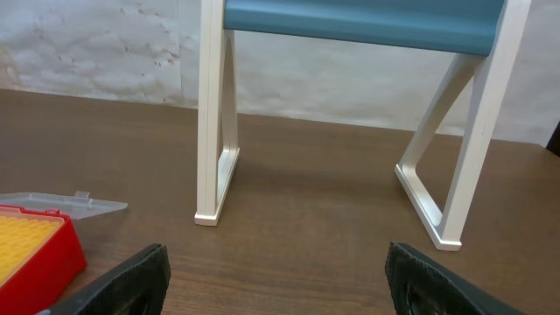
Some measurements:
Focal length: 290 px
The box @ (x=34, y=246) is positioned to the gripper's left.
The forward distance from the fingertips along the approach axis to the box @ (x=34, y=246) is 9 centimeters.
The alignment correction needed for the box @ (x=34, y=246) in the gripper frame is 20 centimeters to the left and 9 centimeters down.
